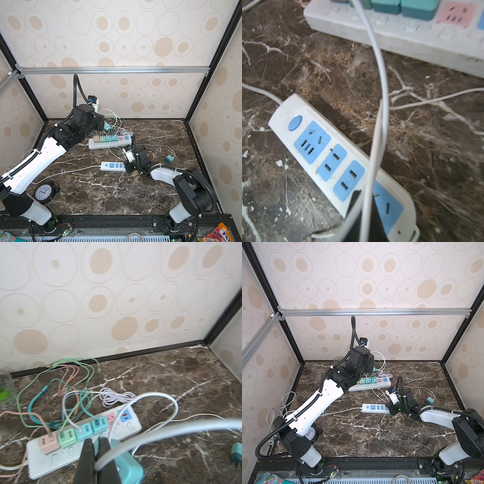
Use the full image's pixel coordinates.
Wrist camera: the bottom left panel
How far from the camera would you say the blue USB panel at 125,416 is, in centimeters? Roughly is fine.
47 cm

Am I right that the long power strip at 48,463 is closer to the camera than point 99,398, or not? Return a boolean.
true

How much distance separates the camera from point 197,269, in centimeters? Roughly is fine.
52 cm

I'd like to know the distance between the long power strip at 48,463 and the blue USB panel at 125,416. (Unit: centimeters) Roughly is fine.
23 cm

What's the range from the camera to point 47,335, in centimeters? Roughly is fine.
48 cm

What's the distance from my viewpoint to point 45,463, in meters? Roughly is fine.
0.36 m

